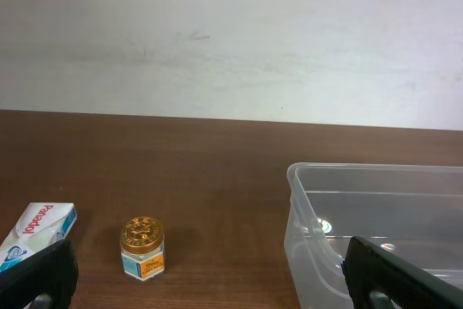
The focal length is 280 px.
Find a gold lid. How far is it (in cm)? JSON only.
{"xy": [142, 230], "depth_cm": 26.2}
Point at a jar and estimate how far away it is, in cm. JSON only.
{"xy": [142, 249], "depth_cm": 25.1}
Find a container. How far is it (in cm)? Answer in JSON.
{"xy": [413, 207], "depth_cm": 30.8}
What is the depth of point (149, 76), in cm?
59.1
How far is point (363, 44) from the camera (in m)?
0.549
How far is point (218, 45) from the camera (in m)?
0.557
